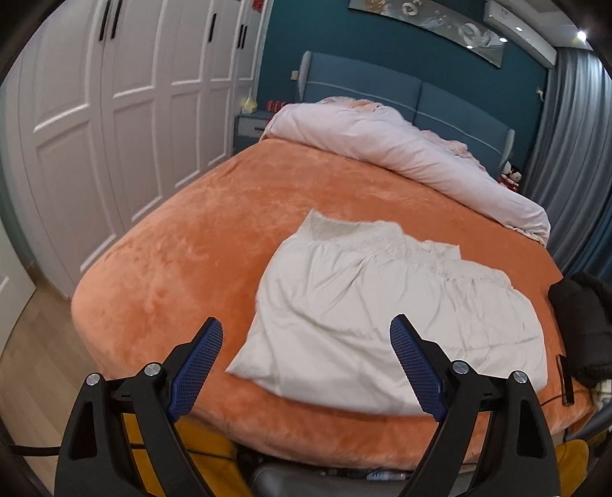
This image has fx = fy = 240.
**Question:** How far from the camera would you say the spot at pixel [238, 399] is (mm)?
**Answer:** 236 millimetres

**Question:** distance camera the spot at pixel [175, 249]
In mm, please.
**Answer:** 396 millimetres

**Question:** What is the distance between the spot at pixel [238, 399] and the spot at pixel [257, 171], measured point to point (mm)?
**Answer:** 678 millimetres

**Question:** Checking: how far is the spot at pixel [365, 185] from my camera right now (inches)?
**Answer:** 31.7 inches

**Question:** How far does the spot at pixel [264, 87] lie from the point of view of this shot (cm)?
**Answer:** 179.0 centimetres

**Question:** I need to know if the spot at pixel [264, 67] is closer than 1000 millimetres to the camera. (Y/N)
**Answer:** N

